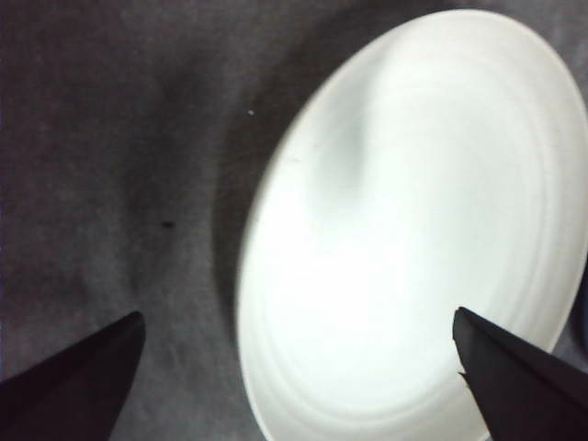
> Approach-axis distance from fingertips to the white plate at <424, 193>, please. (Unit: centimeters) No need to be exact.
8cm
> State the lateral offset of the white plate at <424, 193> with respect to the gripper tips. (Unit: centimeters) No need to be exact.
right: 6cm
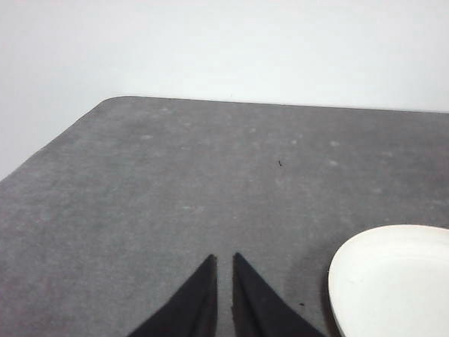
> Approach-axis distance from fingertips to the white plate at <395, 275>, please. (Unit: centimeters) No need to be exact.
15cm
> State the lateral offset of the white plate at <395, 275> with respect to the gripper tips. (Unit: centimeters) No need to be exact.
right: 15cm
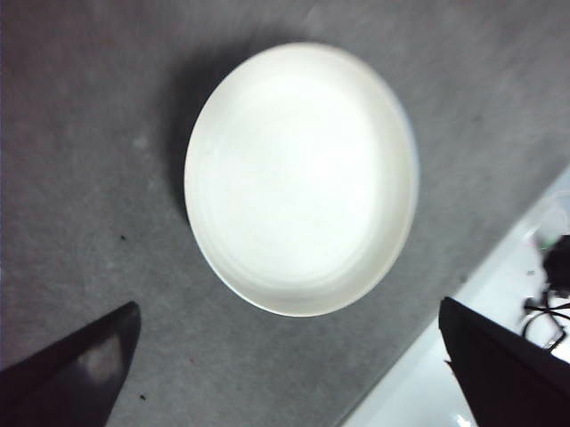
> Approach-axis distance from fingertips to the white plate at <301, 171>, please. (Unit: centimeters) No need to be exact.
22cm
